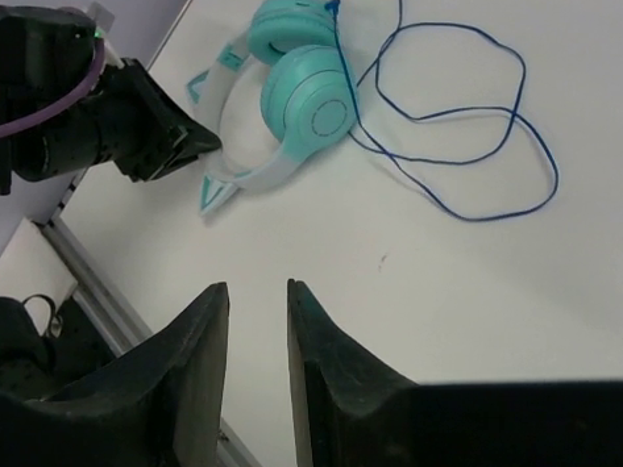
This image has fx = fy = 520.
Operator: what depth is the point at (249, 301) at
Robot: 18.3 inches.
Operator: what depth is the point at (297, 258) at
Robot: 17.7 inches.
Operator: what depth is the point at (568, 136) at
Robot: 14.3 inches.
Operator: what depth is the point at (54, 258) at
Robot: 25.1 inches.
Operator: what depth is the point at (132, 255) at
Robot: 22.5 inches.
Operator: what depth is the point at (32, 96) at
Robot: 13.7 inches.
